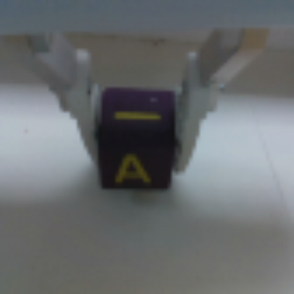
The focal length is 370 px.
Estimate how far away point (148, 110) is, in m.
0.175
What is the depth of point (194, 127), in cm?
16.9
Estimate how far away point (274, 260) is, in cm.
17.9
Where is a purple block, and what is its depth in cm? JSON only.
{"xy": [134, 134], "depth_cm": 17.0}
